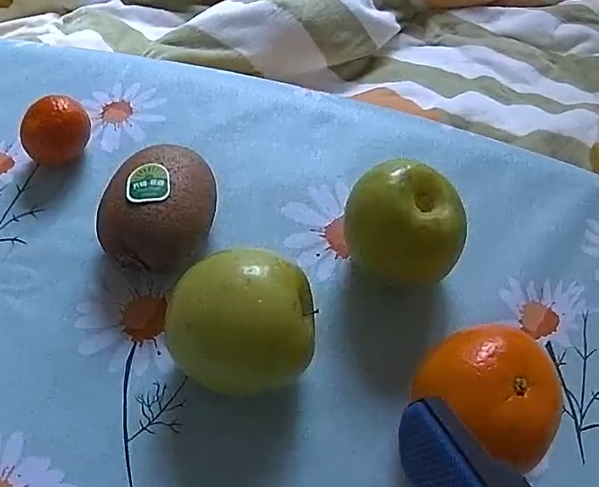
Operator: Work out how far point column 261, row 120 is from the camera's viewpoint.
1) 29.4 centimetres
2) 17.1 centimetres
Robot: 1
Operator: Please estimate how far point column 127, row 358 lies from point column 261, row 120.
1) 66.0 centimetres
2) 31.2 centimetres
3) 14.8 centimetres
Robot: 3
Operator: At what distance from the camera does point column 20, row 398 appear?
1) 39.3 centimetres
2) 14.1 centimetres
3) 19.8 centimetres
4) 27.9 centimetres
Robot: 3
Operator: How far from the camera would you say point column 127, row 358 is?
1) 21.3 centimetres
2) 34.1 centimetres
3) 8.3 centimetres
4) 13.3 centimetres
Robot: 1
